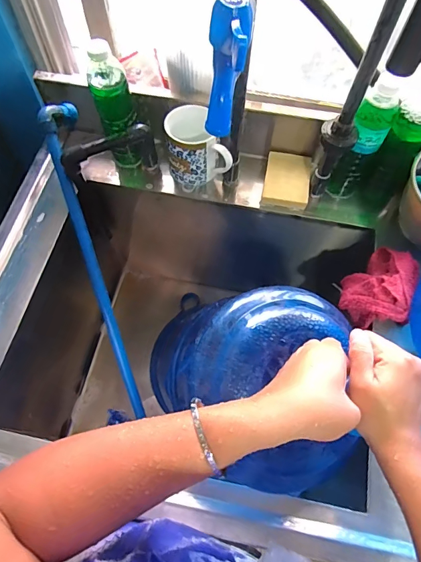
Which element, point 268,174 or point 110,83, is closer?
point 110,83

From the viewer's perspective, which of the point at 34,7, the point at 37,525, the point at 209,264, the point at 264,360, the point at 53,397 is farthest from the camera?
the point at 209,264

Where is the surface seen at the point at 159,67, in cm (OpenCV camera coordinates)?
(-9.8, -41.2, 73.3)

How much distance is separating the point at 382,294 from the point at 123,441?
0.425m

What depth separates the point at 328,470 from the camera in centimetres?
47.6

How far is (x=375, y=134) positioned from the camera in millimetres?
547

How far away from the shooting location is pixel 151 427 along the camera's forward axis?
286mm

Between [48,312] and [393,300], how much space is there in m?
0.560

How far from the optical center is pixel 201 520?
470 mm

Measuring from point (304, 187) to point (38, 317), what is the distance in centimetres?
49.8

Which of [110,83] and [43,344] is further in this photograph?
[43,344]

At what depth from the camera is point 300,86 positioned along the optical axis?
697 millimetres

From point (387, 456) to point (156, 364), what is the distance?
1.525 feet

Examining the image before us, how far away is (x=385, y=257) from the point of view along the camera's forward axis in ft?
1.973

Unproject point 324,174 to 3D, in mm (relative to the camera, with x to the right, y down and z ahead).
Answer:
(186, -172, 617)

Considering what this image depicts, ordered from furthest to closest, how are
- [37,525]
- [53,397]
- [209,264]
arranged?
[209,264] > [53,397] > [37,525]

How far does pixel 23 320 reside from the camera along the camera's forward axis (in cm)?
58.0

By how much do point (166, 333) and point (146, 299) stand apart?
1.011 ft

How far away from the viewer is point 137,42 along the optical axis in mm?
696

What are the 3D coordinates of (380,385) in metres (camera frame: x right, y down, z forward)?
(0.146, 0.089, 0.325)

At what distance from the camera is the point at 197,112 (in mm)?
634

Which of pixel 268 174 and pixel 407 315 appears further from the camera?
pixel 268 174

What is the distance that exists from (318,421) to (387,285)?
334 mm
